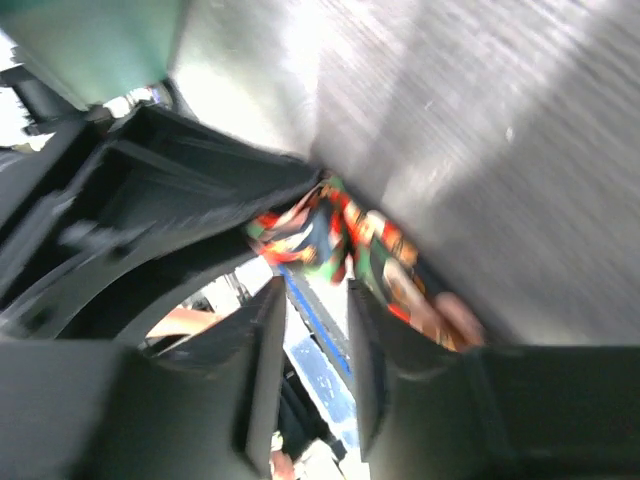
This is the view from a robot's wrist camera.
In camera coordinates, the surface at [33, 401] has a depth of 32 millimetres.
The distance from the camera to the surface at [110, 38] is 221 millimetres.
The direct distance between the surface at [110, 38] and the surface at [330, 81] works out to 167 millimetres.
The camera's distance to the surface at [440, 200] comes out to 109 millimetres.
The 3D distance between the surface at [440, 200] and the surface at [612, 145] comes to 49 millimetres.
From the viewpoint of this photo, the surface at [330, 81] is 128 millimetres away.
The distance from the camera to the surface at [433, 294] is 132 millimetres.
